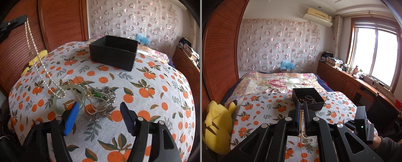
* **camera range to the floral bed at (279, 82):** 3.9 ft
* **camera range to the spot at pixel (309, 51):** 6.9 ft
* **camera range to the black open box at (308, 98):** 1.4 ft
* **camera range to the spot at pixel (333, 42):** 6.8 ft
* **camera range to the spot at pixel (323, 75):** 7.2 ft
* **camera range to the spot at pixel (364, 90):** 3.5 ft
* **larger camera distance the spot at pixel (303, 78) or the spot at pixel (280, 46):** The spot at pixel (280, 46)
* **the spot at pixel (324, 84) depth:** 4.5 ft
